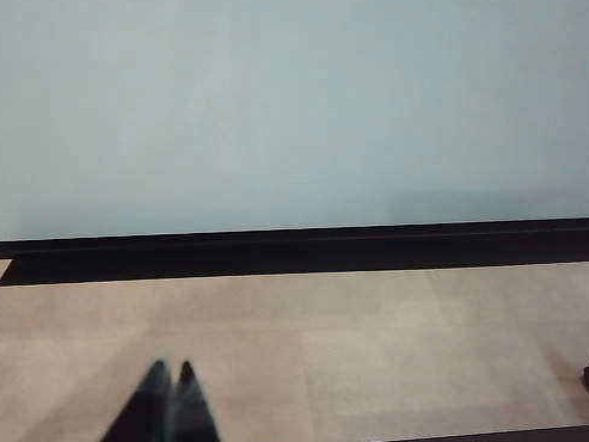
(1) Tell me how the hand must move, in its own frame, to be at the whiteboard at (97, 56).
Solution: 7.1 cm left / 2.5 cm down / 26.3 cm forward
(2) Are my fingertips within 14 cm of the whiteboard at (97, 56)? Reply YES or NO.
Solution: NO
